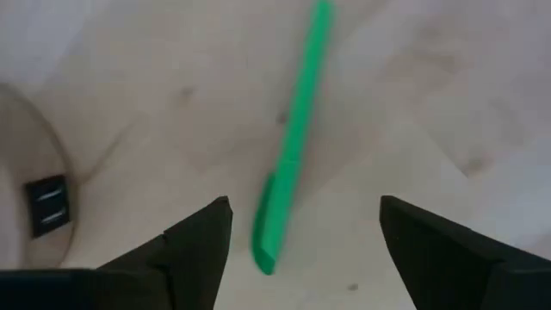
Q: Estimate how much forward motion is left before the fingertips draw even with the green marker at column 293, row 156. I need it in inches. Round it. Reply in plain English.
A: 2 inches or so.
